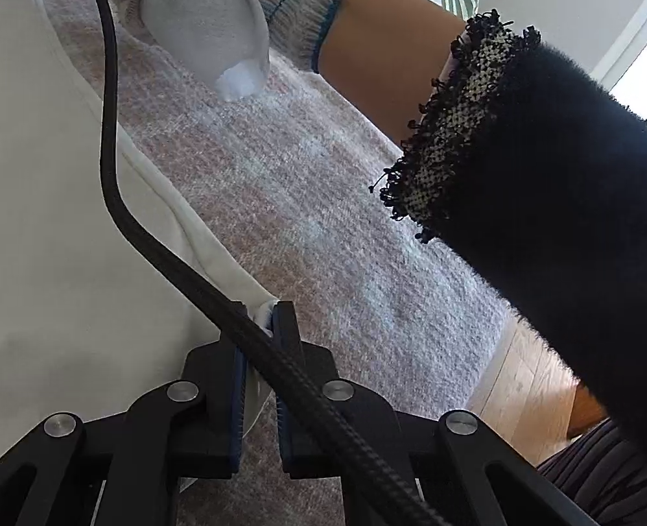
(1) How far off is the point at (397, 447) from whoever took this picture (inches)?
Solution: Approximately 2.8 inches.
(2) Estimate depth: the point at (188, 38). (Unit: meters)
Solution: Roughly 0.139 meters from the viewpoint.
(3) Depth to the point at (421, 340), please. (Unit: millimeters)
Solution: Roughly 183 millimeters from the viewpoint.
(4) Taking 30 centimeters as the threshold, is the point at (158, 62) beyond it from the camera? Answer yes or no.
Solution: no
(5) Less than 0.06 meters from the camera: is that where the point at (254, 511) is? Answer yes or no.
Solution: no
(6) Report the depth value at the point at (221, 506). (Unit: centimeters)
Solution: About 10.3 centimeters from the camera.
